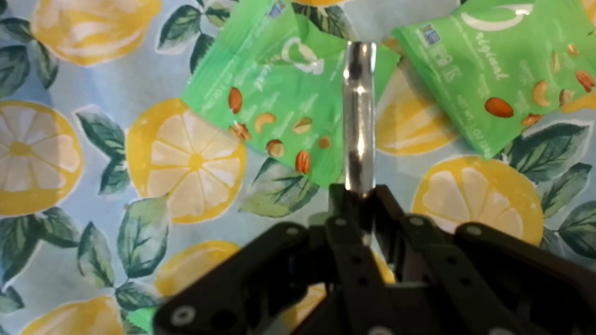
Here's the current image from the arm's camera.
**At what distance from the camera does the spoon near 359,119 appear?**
15.6cm

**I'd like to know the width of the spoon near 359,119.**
1.4cm

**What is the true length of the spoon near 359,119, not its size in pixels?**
7.3cm

